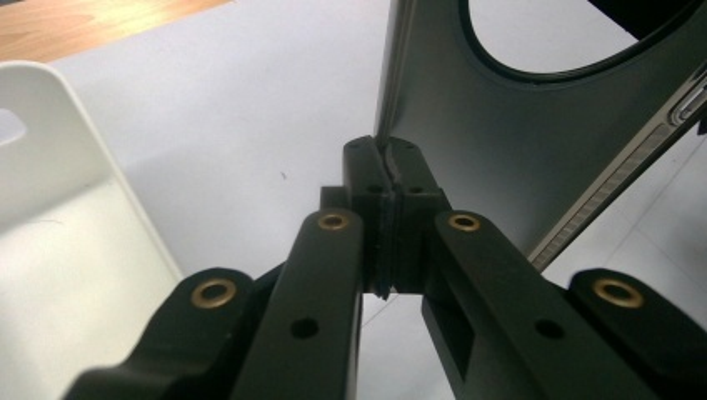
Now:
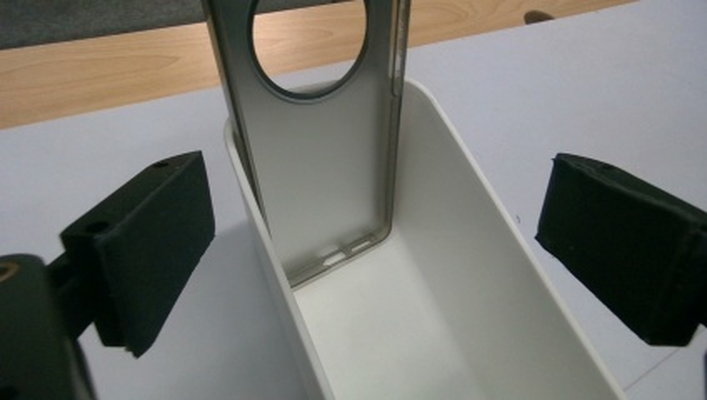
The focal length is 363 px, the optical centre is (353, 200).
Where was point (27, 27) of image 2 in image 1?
out of view
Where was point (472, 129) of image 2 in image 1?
[239, 95]
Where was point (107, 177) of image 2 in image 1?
out of view
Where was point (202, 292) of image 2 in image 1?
out of view
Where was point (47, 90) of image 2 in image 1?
out of view
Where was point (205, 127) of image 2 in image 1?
out of view
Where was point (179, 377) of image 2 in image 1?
out of view
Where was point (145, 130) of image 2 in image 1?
out of view
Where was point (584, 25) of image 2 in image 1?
out of view
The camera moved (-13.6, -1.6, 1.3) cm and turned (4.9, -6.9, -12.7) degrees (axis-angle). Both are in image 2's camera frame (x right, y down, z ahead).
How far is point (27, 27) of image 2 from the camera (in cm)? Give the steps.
Match in image 1: out of view, so can't triangulate
Depth ~ 100.4 cm
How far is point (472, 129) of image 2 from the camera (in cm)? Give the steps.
Match in image 1: (239, 95)
Lens distortion: small
Without the rotation = (239, 95) rotated by (-4.9, 6.9, 12.7) degrees = (308, 113)
Parallax in x = 308 - 472 = -164 px
Pixels from centre = 308 - 353 = -45 px
Depth = (focal length * move right - pixels from centre * move ahead) / parallax = (363 * (-13.6) - (-45) * 1.3) / (-164) = (-4936.8 - (-58.5)) / (-164) = -4878.3 / (-164) = 29.7 cm
